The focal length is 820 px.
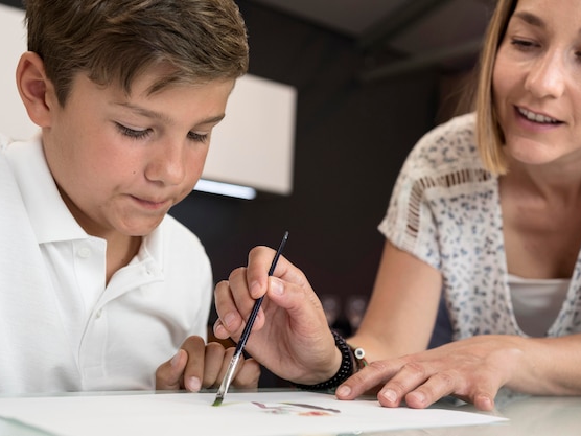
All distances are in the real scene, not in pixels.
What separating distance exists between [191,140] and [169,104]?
0.08 metres

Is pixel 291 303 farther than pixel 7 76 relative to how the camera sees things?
No

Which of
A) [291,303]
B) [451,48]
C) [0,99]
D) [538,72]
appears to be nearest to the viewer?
[291,303]

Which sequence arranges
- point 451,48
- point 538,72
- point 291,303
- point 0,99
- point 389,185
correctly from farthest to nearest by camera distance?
point 389,185 > point 451,48 > point 0,99 > point 538,72 > point 291,303

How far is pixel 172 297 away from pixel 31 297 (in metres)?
0.27

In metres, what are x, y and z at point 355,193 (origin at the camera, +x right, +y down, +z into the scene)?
(0.40, -0.15, 5.00)

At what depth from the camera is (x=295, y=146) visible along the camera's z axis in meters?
4.65

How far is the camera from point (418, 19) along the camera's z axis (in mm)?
4198

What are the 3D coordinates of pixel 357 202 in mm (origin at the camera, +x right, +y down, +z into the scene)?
(413, -96, 5008)

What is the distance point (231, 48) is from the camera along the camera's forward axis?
113 cm

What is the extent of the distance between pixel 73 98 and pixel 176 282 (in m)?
0.40

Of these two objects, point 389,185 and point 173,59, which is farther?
point 389,185

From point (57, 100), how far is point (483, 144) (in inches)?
32.2

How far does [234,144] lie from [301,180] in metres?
1.03

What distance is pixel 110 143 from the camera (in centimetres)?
106

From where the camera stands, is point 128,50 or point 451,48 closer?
point 128,50

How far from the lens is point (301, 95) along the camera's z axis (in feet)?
15.4

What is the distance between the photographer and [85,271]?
1.18 metres

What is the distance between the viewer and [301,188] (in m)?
4.68

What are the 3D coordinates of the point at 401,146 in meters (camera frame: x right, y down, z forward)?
(0.72, -0.46, 5.29)

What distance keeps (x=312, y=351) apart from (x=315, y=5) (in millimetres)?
3727

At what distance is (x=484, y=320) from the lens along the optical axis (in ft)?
5.45

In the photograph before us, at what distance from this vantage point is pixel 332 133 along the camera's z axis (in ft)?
16.0
